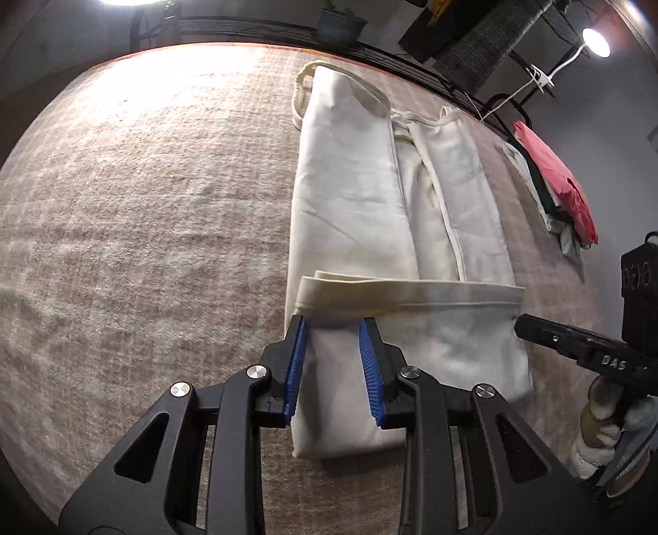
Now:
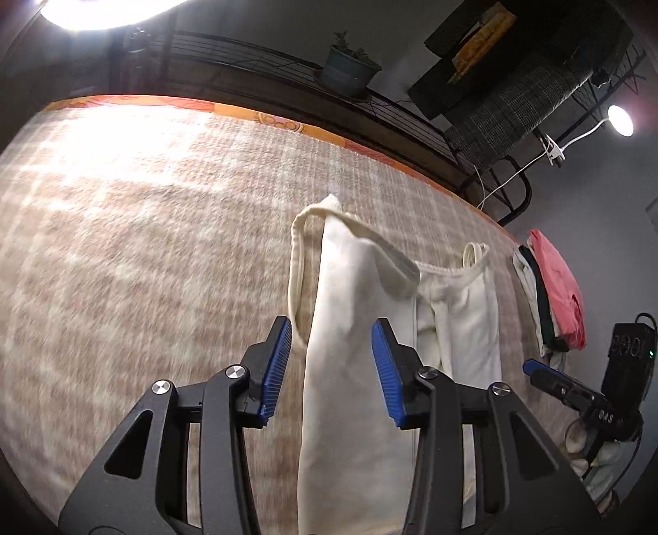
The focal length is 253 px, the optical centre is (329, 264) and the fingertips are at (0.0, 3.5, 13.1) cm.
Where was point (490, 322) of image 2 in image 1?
[465, 150]
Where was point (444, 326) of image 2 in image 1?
[420, 142]
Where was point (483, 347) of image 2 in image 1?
[464, 164]
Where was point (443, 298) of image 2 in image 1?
[414, 124]
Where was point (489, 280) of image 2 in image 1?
[463, 128]
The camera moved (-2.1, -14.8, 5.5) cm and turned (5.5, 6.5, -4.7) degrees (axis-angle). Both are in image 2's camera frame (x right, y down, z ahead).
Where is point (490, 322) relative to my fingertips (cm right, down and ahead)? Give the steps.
Same point in image 1: (465, 150)
Lens distortion: too large to triangulate
Depth by eye ≈ 20.5 cm
Right of the camera ≈ 15.7 cm
Down from the camera ≈ 5.6 cm
Offset = (right, down, depth) - fingertips = (15.7, 5.6, 20.5) - (0.0, 3.5, 13.1) = (15.7, 2.1, 7.4) cm
If I closed now, would that point be between the fingertips? no
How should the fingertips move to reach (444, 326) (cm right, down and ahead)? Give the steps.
Same point in image 1: (420, 142)
Lens distortion: too large to triangulate
Depth by eye ≈ 18.4 cm
Right of the camera ≈ 9.3 cm
Down from the camera ≈ 5.0 cm
Offset = (right, down, depth) - fingertips = (9.3, 5.0, 18.4) - (0.0, 3.5, 13.1) = (9.3, 1.5, 5.3) cm
If I closed now, would that point be between the fingertips? no
